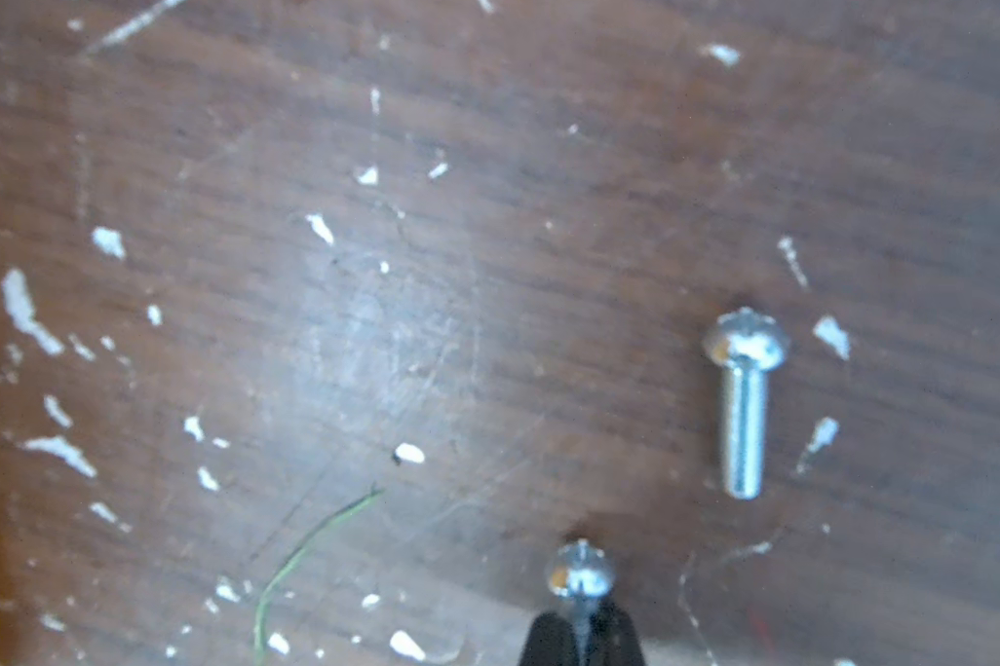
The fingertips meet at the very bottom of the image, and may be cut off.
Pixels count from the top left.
For the gripper to line up with the screw at x=745, y=343, what vertical move in the gripper frame is needed in centimetres? A rough figure will do.

Up: 5 centimeters.

Looking at this photo, what's the depth of the screw at x=745, y=343 in centimetres? A rough figure will do.

8 centimeters.

is the screw at x=745, y=343 left of the jaws

No.

